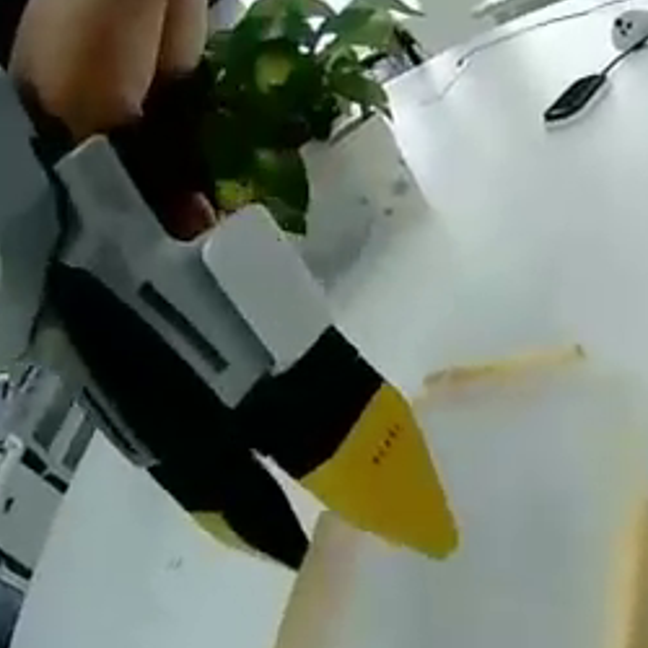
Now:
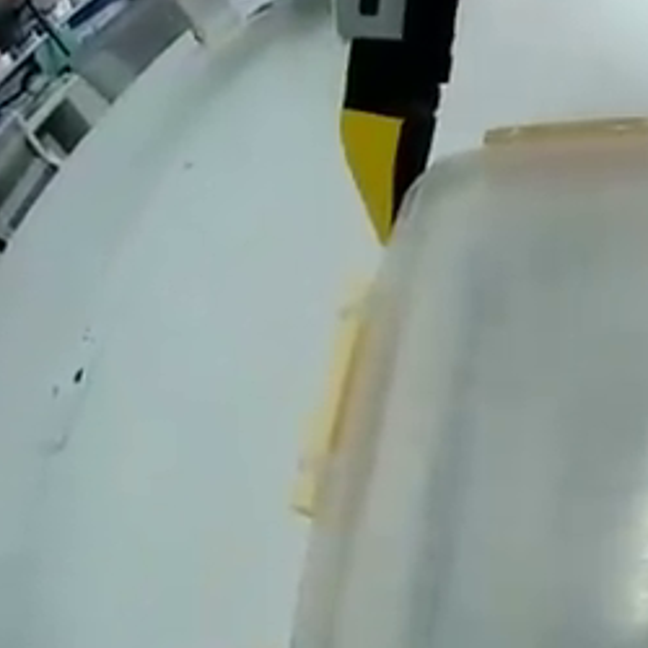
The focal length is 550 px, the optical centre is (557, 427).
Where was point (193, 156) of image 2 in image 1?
[180, 544]
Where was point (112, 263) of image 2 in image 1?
out of view
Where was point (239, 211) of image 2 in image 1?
out of view
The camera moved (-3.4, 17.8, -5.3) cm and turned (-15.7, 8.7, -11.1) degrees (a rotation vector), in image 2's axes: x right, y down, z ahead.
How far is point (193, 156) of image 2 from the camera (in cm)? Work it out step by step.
In image 1: (180, 544)
Lens distortion: too large to triangulate
Estimated depth ≈ 36.7 cm
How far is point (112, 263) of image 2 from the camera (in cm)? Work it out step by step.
In image 1: out of view, so can't triangulate
Estimated depth ≈ 32.8 cm
